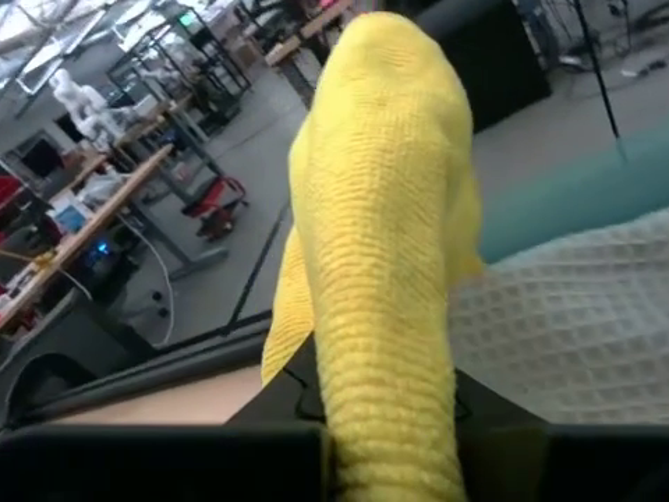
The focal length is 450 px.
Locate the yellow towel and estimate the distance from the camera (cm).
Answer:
(389, 405), 6.4 cm

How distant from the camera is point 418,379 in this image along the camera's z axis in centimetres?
7.1

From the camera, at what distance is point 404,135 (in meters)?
0.10

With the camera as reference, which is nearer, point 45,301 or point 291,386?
point 291,386

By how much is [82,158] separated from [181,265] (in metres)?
1.33

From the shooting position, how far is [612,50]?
204.2cm

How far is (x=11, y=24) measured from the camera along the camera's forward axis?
391.6 centimetres

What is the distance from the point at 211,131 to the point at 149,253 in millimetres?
1730

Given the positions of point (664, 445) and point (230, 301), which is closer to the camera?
point (664, 445)

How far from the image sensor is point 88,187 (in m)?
2.59

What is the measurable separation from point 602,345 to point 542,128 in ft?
6.60

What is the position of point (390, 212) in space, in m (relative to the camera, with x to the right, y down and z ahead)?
(0.010, -0.007, 0.086)

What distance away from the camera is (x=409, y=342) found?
7.2cm

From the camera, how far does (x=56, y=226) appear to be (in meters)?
2.53

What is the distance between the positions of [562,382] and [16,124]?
500.3cm

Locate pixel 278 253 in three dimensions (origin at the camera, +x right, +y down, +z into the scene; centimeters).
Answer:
(-31.2, 1.2, 246.2)

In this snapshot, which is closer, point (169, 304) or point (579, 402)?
point (579, 402)

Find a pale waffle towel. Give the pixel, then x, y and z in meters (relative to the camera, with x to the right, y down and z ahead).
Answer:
(597, 321), at (0.086, 0.023, 0.153)

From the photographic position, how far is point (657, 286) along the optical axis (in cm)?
15.8
